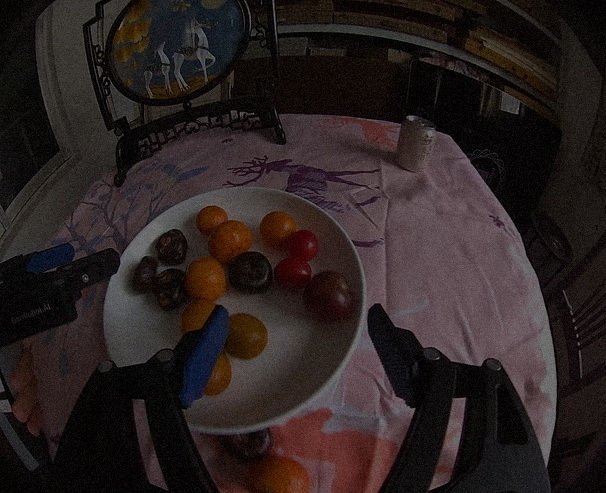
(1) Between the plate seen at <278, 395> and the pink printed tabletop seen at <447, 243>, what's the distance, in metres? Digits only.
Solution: 0.249
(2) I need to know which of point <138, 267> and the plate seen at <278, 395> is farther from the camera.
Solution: point <138, 267>
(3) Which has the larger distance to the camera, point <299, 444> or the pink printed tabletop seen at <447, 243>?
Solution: pink printed tabletop seen at <447, 243>
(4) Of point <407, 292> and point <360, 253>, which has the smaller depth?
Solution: point <407, 292>
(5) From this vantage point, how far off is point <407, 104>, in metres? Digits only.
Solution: 0.823
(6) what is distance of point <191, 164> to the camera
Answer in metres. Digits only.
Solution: 0.387
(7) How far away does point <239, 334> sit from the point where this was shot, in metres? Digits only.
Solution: 0.156
